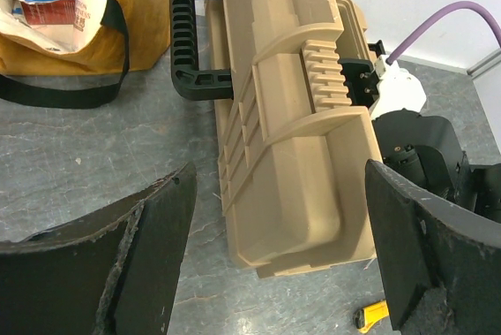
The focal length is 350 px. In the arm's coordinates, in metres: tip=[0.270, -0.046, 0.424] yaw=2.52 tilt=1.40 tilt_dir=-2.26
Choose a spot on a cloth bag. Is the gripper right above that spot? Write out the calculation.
Cloth bag: pixel (114, 54)
Spot straight below the gripper: (171, 276)
Offset right in the picture ~ -0.126 m
Offset up in the picture ~ 0.242 m
Picture right, in the arm's axes = (cos(yaw), sin(yaw)) = (cos(2.52), sin(2.52)) = (-0.813, 0.582)
Picture up, in the arm's axes = (-sin(yaw), cos(yaw)) = (-0.582, -0.813)
Move = offset right * picture right + offset up * picture up = -0.126 * (-0.813, 0.582) + 0.242 * (-0.582, -0.813) = (-0.038, -0.270) m
New position = tip + move = (0.270, -0.046) + (-0.038, -0.270) = (0.232, -0.316) m
Length of the move = sqrt((-0.038)**2 + (-0.270)**2) = 0.273 m
Lined up (within 0.02 m)? 0.273 >= 0.02, so no
